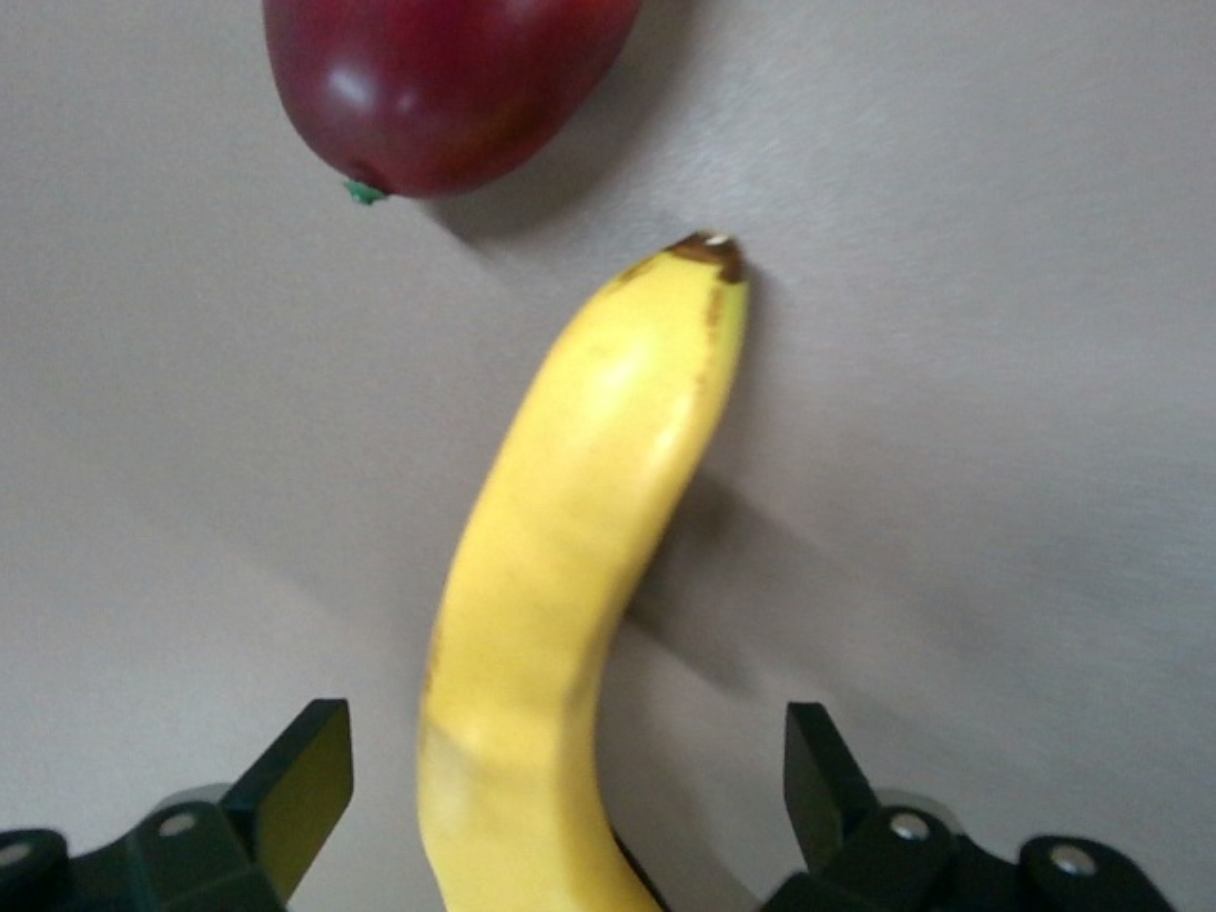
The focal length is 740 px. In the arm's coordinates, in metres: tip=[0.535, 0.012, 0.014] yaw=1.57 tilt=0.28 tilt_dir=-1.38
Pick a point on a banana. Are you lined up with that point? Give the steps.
Banana: at (572, 589)
Spot straight below the gripper: (567, 742)
Gap right in the picture ≈ 0.008 m
Gap up in the picture ≈ 0.041 m
Picture right, in the arm's axes = (cos(yaw), sin(yaw)) = (cos(1.57), sin(1.57)) = (0.001, 1.000)
Picture up, in the arm's axes = (-sin(yaw), cos(yaw)) = (-1.000, 0.001)
Move = gap right × picture right + gap up × picture up = 0.008 × (0.001, 1.000) + 0.041 × (-1.000, 0.001) = (-0.041, 0.008) m
New position = tip + move = (0.535, 0.012) + (-0.041, 0.008) = (0.494, 0.020) m
Length of the move = √((-0.041)² + 0.008²) = 0.042 m
Lined up (within 0.02 m)? 0.042 ≥ 0.02, so no
